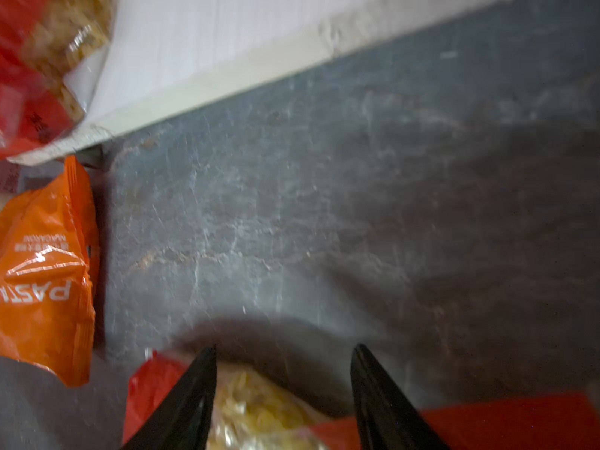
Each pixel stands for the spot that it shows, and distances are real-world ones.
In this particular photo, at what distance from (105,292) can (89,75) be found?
7.20 inches

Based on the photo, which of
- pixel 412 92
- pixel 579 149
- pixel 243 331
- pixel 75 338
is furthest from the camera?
pixel 75 338

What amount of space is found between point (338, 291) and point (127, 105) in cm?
13.9

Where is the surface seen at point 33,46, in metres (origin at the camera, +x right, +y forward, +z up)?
(-0.129, 0.110, 0.081)

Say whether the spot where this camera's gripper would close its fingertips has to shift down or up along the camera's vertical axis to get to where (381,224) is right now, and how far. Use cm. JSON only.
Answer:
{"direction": "up", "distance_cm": 4.9}

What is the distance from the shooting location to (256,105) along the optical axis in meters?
0.166

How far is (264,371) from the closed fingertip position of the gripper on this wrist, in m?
0.061

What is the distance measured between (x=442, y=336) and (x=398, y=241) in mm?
40

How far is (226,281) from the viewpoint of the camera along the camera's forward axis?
6.49 inches

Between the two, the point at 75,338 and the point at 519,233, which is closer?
the point at 519,233

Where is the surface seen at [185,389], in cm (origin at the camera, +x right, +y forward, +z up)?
(-3.4, 7.4, -4.6)

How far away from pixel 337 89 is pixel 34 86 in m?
0.157

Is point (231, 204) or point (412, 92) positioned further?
point (231, 204)

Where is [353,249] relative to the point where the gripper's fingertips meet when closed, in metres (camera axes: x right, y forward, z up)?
(0.035, 0.035, 0.037)

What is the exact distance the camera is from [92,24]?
12.7 cm

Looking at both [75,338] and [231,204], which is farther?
[75,338]

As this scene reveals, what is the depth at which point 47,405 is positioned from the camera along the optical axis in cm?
26.3

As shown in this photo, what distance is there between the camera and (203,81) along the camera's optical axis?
10.0cm

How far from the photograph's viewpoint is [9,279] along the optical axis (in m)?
0.207

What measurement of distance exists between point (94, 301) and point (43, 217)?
8.7cm

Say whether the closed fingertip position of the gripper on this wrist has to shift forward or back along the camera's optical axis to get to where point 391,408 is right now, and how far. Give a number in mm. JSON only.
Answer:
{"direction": "back", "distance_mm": 28}

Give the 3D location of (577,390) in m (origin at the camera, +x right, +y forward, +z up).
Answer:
(0.092, 0.094, -0.052)

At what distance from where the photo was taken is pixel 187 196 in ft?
0.620

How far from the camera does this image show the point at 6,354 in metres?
0.211

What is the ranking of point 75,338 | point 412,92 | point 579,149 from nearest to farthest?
1. point 579,149
2. point 412,92
3. point 75,338

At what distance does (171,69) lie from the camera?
0.105 m

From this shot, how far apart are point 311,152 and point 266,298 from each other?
0.084 meters
